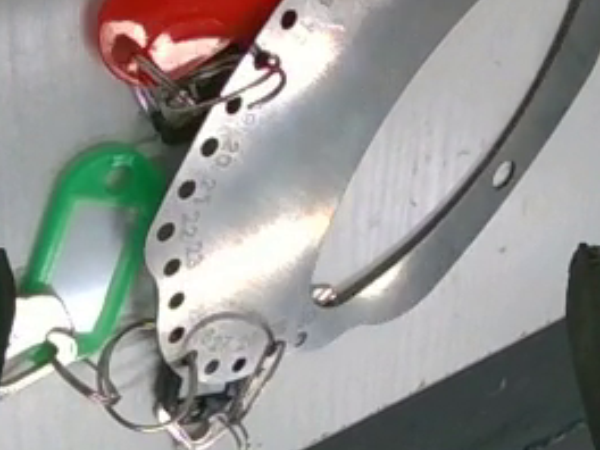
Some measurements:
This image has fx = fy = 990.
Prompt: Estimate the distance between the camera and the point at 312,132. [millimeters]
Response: 218

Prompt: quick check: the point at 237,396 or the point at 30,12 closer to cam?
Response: point at 30,12

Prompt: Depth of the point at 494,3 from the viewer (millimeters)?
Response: 244

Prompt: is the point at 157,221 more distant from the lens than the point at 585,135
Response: No

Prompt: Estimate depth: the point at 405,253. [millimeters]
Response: 267

